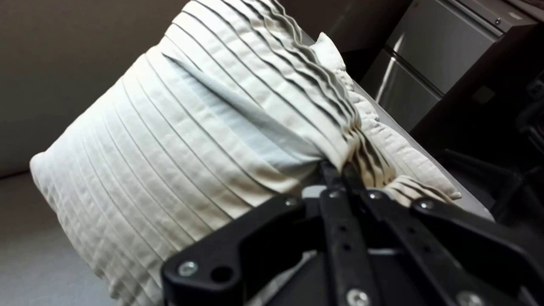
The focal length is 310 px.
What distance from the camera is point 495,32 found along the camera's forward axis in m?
1.195

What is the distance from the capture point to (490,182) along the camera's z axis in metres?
1.569

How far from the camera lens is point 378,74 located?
62.70 inches

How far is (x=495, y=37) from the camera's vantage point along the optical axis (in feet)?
3.924

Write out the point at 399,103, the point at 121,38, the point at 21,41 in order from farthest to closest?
the point at 399,103
the point at 121,38
the point at 21,41

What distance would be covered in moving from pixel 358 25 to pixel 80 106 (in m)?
1.309

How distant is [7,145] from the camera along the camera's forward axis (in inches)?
18.97

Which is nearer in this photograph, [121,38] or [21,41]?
[21,41]

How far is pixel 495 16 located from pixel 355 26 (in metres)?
0.540

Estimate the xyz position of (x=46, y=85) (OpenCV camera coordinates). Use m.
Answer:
(-0.331, -0.099, 0.455)

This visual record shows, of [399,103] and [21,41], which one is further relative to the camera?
[399,103]

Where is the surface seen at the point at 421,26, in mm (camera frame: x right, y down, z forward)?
(642, -557, 1363)

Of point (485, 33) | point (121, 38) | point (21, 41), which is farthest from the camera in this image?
point (485, 33)

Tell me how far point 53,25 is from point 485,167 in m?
1.761

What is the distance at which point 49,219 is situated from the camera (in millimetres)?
505

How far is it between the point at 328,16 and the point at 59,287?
1.250 m

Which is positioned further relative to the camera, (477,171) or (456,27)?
(477,171)

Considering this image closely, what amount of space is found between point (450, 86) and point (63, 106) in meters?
1.408

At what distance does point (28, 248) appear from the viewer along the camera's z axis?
1.528ft

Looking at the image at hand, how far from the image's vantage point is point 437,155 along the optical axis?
5.250ft

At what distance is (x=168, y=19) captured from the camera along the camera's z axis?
52.4cm

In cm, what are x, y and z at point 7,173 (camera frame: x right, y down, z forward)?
(-44.6, 3.4, 52.3)

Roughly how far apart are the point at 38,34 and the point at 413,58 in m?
1.416
